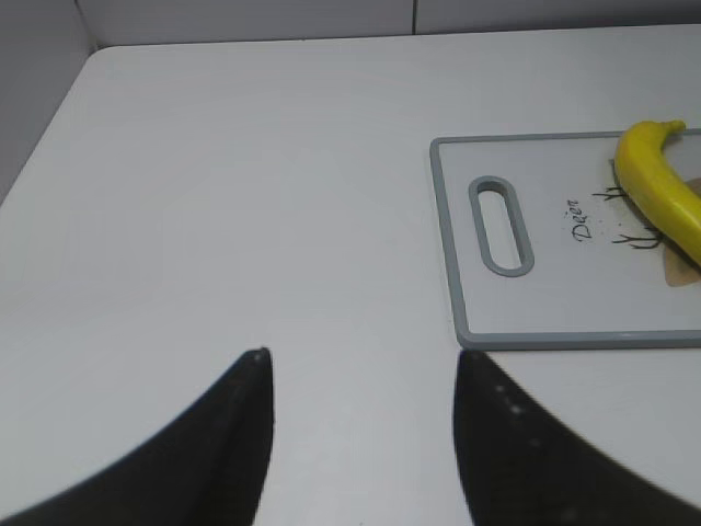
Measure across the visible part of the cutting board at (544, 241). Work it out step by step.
True span ≈ 17.2 cm
Edge pixels: (444, 245), (665, 238)
Span in the image = √((665 - 444)² + (245 - 238)²) = 221 px
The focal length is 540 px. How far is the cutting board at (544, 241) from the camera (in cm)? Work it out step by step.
Depth = focal length · true span / span in the image = 540 · 17.2 / 221 = 42.0 cm
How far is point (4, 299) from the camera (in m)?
0.43
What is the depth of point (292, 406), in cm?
35.7
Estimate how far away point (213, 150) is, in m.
0.53
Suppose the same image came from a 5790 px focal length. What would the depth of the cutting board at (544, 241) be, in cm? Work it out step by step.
Depth = focal length · true span / span in the image = 5790 · 17.2 / 221 = 450.6 cm
